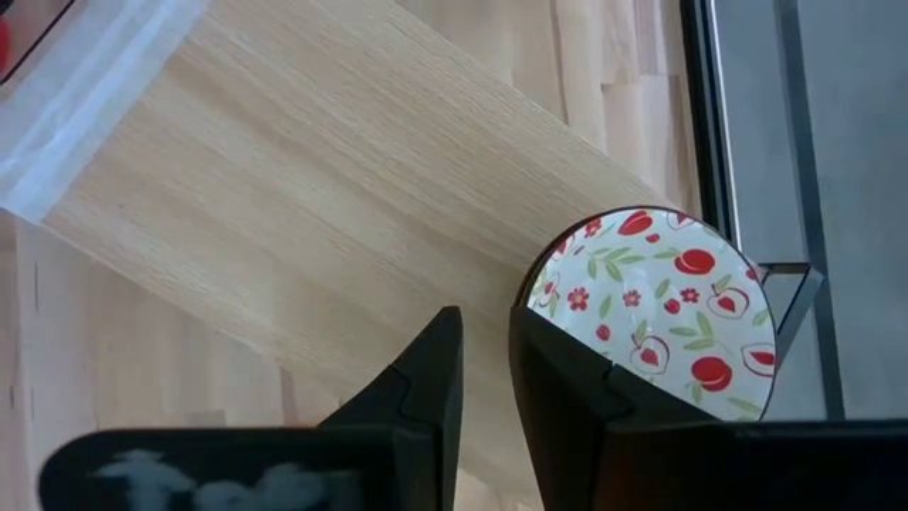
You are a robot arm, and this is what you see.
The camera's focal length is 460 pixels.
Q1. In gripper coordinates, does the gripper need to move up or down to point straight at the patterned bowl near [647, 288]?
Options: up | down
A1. down

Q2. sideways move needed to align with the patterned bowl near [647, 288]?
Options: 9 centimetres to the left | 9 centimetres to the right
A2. 9 centimetres to the right

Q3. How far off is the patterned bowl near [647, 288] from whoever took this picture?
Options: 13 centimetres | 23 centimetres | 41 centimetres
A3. 23 centimetres

